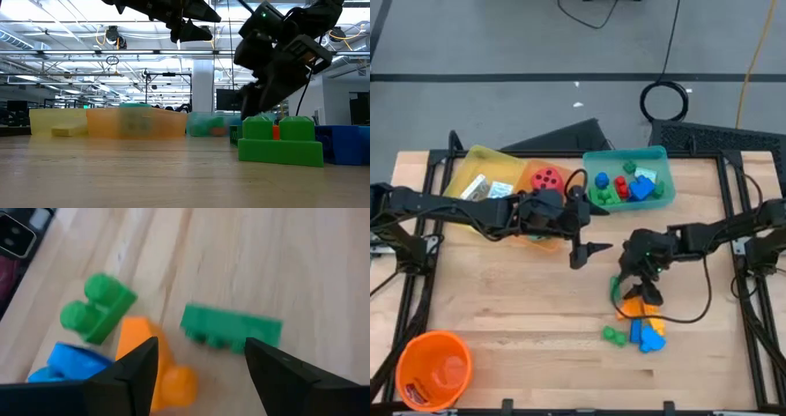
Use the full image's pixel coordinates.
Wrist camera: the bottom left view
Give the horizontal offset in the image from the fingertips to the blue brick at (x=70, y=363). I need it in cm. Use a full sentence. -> The arm's lateral step to align the jaws with the blue brick at (x=70, y=363) is 10.0 cm left.
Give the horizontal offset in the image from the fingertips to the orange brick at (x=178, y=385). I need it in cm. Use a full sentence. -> The arm's lateral step to align the jaws with the orange brick at (x=178, y=385) is 1.5 cm left.
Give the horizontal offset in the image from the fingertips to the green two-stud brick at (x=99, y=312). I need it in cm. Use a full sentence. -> The arm's lateral step to align the jaws with the green two-stud brick at (x=99, y=312) is 8.9 cm left.
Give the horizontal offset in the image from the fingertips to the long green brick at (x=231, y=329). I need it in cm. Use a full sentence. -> The arm's lateral step to align the jaws with the long green brick at (x=231, y=329) is 1.9 cm right.
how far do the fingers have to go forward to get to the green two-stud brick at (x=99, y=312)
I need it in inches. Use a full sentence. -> In the pointing direction, the distance still to close between the jaws and the green two-stud brick at (x=99, y=312) is 2.5 in.
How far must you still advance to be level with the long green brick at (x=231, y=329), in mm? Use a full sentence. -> Along the tool axis, the long green brick at (x=231, y=329) sits beyond the tool tip by 17 mm.
